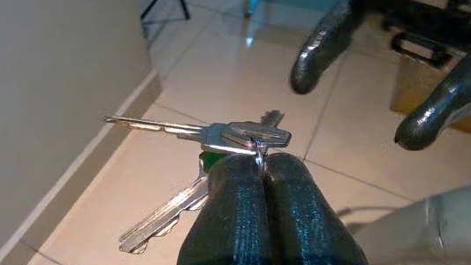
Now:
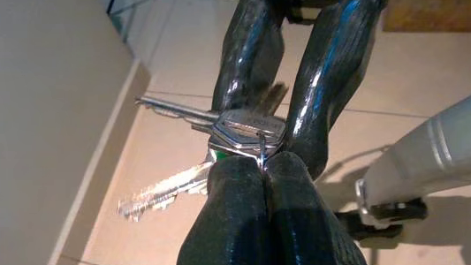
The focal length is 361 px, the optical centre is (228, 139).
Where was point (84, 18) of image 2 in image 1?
[119, 17]
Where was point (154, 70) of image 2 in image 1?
[167, 84]
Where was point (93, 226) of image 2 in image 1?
[61, 219]
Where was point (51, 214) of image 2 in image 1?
[26, 194]
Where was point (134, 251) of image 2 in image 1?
[96, 255]
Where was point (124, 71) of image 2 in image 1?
[139, 77]
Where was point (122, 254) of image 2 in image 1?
[82, 256]
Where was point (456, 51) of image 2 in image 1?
[453, 147]
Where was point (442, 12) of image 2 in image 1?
hidden
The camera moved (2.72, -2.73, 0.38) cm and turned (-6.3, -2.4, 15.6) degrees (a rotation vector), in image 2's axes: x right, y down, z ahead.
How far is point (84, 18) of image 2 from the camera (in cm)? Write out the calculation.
In image 1: (119, 17)
Lens distortion: small
With the camera's turn undone = (119, 17) rotated by (6.3, 2.4, -15.6) degrees = (96, 7)
Parallax in x = 96 - 84 = 12 px
Pixels from centre = 96 - 228 = -132 px
Depth = (focal length × move right - pixels from centre × move ahead) / parallax = (361 × 2.72 - (-132) × 0.38) / 12 = (981.92 - (-50.16)) / 12 = 1032.08 / 12 = 86.0 cm
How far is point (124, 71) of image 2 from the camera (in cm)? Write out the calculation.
In image 1: (139, 77)
Lens distortion: small
With the camera's turn undone = (139, 77) rotated by (6.3, 2.4, -15.6) degrees = (134, 61)
Parallax in x = 134 - 124 = 10 px
Pixels from centre = 134 - 228 = -94 px
Depth = (focal length × move right - pixels from centre × move ahead) / parallax = (361 × 2.72 - (-94) × 0.38) / 10 = (981.92 - (-35.72)) / 10 = 1017.64 / 10 = 101.8 cm
